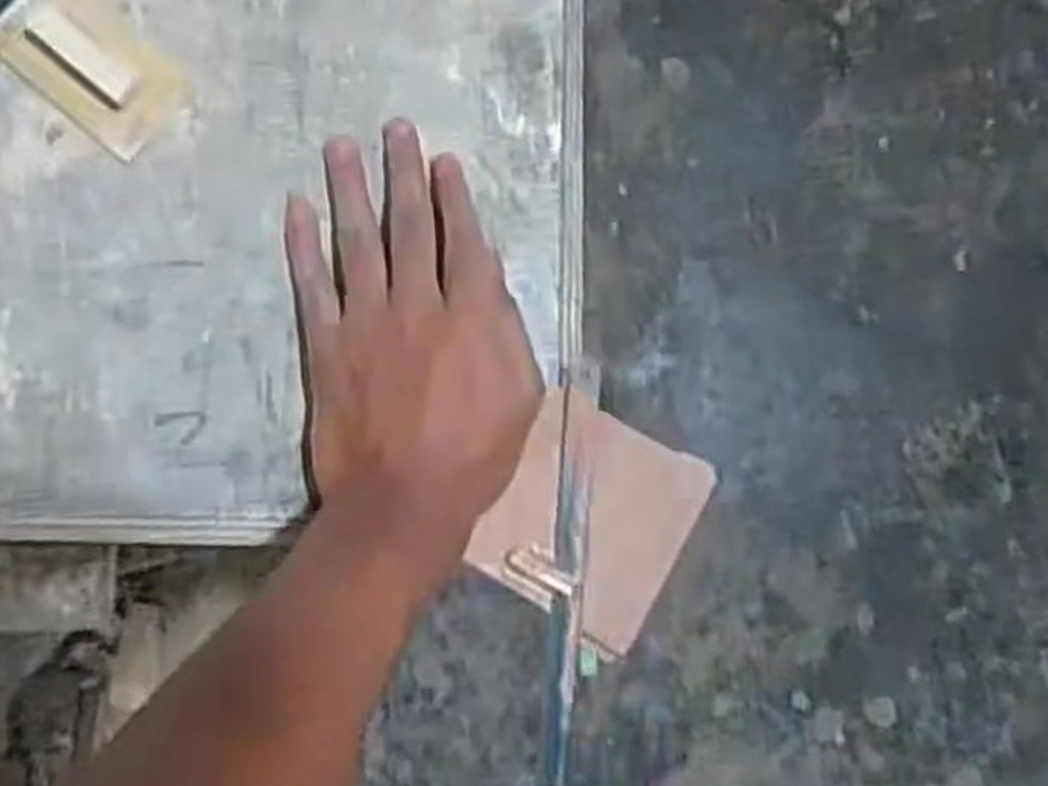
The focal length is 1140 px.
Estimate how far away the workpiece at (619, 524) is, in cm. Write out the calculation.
Opposite edges: (683, 452), (581, 645)
Physical size ≈ 8.8 cm
Size in the image = √((683 - 581)² + (645 - 452)²) = 218 px
Distance = focal length · physical size / size in the image = 1140 · 8.8 / 218 = 46.0 cm
